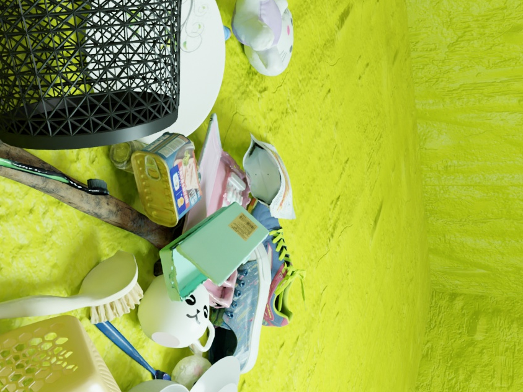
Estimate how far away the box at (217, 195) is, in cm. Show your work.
Endpoints: (212, 114), (227, 307)
Physical span ≈ 27.9 cm
Apparent span = √((227 − 212)² + (307 − 114)²) = 194 px
Focal length ≈ 570 px
Depth = focal length × physical span / apparent span = 570 × 27.9 / 194 = 82.0 cm
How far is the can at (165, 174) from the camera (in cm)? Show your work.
Endpoints: (167, 132), (167, 226)
Physical span ≈ 11.1 cm
Apparent span = 226 − 132 = 94 px
Depth = focal length × physical span / apparent span = 570 × 11.1 / 94 = 67.3 cm
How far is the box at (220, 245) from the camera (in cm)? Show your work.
Endpoints: (168, 294), (264, 227)
Physical span ≈ 14.7 cm
Apparent span = √((264 − 168)² + (294 − 227)²) = 117 px
Depth = focal length × physical span / apparent span = 570 × 14.7 / 117 = 71.6 cm
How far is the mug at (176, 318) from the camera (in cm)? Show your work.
Endpoints: (137, 313), (209, 313)
Physical span ≈ 9.2 cm
Apparent span = 209 − 137 = 72 px
Depth = focal length × physical span / apparent span = 570 × 9.2 / 72 = 72.8 cm
